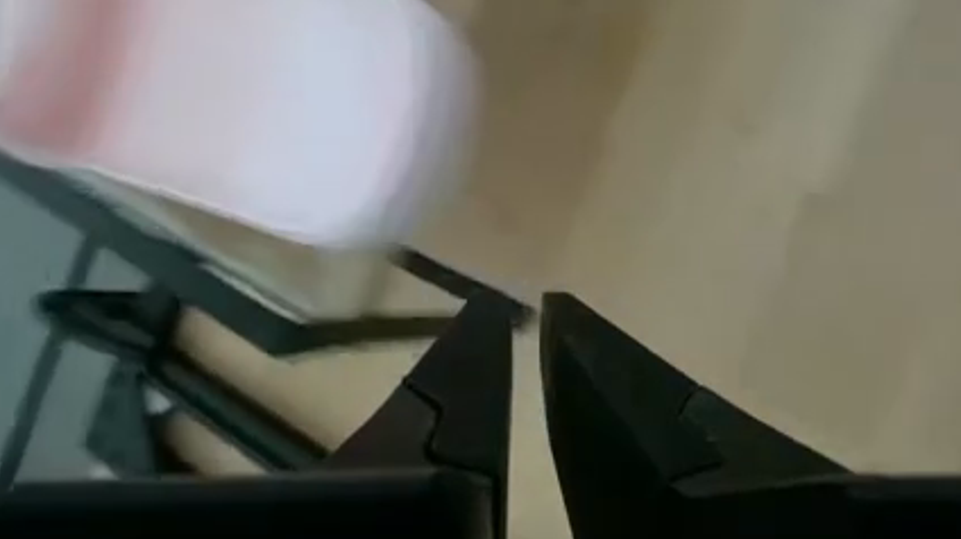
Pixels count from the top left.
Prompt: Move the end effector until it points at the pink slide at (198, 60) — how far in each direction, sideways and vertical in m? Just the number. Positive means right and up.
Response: -0.090, 0.015

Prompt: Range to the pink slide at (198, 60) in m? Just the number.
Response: 0.228

